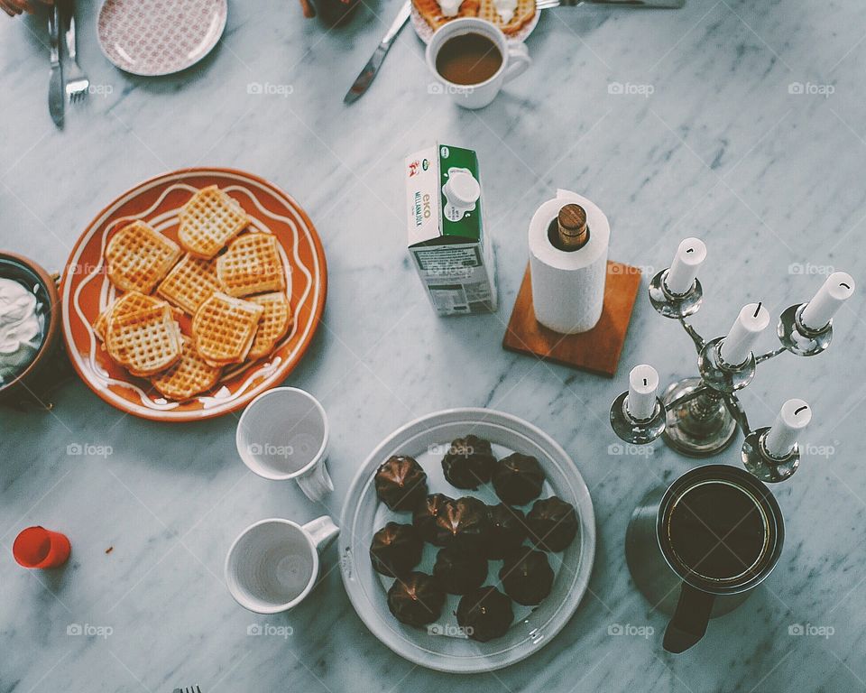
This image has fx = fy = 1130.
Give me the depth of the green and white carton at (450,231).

103.6 cm

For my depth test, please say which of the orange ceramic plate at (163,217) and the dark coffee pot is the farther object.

the orange ceramic plate

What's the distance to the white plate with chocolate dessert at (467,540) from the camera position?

108.7 cm

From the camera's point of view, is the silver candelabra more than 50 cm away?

yes

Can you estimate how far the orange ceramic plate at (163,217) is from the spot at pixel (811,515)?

75.2 cm

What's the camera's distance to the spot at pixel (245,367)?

118.6 cm

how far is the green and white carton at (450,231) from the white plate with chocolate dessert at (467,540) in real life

29.8 cm

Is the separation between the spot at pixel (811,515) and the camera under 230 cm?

yes

